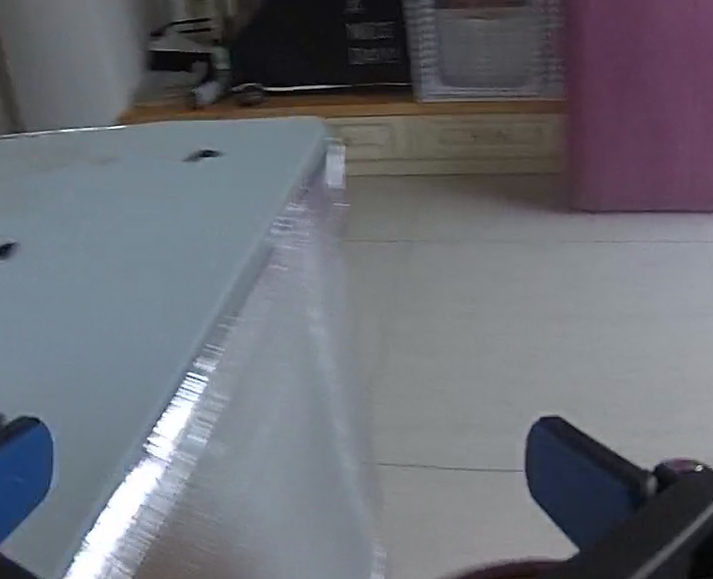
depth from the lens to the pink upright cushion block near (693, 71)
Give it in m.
1.679 m
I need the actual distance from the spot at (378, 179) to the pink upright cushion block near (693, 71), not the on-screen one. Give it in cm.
102.3 cm
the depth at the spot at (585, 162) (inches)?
73.8 in
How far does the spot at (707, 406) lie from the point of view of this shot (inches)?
51.5 in
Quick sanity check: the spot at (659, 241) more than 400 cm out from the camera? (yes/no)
no
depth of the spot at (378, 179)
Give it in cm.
227.5 cm
